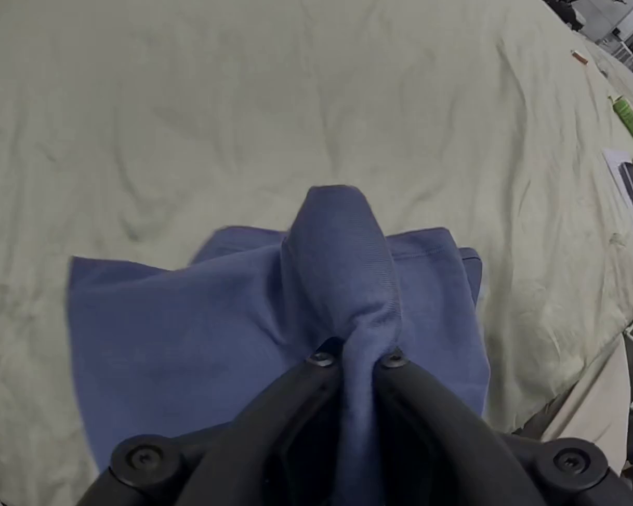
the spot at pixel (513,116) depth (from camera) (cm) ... 28.8
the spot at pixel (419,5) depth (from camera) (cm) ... 32.6
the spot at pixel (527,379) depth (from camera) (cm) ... 20.7
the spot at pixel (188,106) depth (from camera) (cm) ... 21.5
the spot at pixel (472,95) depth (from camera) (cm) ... 28.2
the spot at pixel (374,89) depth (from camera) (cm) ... 25.4
